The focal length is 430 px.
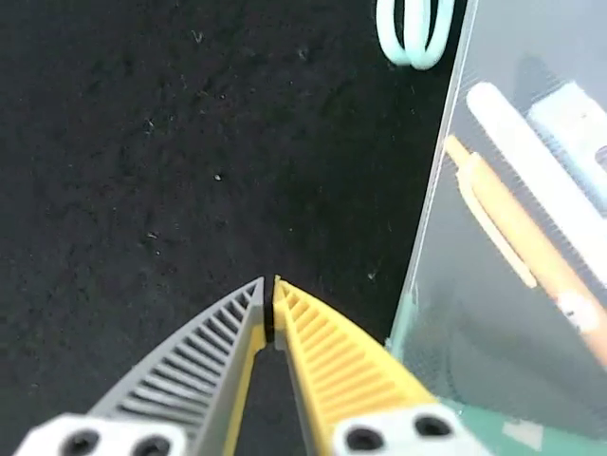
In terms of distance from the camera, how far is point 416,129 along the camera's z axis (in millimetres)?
172

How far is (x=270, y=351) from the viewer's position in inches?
6.72

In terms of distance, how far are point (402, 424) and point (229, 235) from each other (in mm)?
123

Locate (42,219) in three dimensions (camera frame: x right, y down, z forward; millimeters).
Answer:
(-123, -1, 212)

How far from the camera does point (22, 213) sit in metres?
0.22

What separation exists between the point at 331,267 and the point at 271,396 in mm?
55

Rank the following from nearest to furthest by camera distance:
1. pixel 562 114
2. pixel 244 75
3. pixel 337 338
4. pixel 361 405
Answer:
pixel 361 405, pixel 337 338, pixel 562 114, pixel 244 75

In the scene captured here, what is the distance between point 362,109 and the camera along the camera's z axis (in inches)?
7.08

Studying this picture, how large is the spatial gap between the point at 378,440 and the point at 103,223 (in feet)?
0.56

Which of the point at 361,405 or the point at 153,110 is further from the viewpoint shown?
the point at 153,110

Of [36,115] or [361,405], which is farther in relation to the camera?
[36,115]

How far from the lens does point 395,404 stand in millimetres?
80

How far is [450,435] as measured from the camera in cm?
7.3

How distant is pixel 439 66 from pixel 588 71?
53 millimetres

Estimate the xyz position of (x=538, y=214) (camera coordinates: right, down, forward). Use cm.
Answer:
(8.7, -0.3, 15.5)

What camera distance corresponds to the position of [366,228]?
0.561 ft

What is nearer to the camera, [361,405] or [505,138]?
[361,405]

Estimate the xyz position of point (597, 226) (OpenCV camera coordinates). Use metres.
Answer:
(0.105, 0.002, 0.149)

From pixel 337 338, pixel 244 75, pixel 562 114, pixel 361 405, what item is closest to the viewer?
pixel 361 405

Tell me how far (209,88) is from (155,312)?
103 millimetres

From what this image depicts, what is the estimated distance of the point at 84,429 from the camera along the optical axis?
0.07 m

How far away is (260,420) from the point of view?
6.60 inches

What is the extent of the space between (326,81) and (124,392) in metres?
0.15
